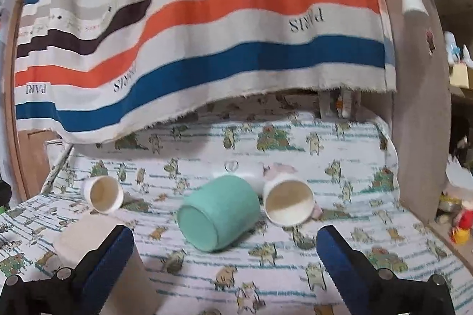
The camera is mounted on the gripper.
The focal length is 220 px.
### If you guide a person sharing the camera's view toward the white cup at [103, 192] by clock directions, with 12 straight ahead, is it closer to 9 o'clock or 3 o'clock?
9 o'clock.

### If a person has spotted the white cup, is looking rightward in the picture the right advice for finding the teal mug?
Yes.

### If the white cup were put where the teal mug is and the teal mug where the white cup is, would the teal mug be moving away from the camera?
Yes.

